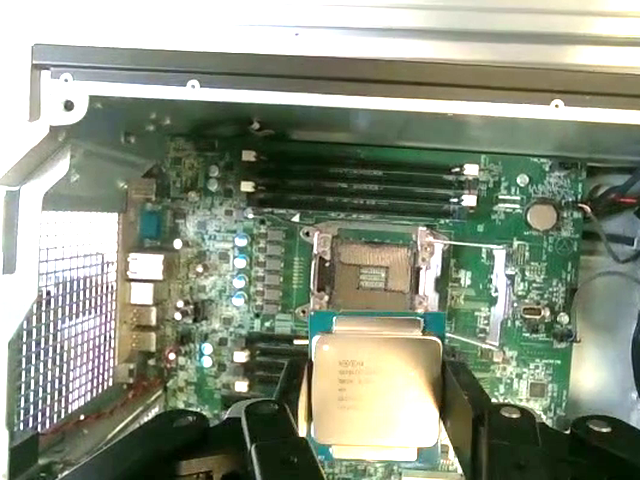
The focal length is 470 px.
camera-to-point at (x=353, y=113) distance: 20 centimeters.
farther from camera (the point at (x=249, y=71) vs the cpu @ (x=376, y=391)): The point at (x=249, y=71).
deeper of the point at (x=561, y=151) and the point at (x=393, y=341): The point at (x=561, y=151).
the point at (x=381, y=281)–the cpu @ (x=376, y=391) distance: 19 centimeters.
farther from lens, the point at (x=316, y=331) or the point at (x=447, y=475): The point at (x=447, y=475).
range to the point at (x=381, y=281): 33 centimeters.
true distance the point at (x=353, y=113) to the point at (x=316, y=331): 10 centimeters.
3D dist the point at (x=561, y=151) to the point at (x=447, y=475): 24 centimeters.
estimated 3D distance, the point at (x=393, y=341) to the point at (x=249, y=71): 12 centimeters.
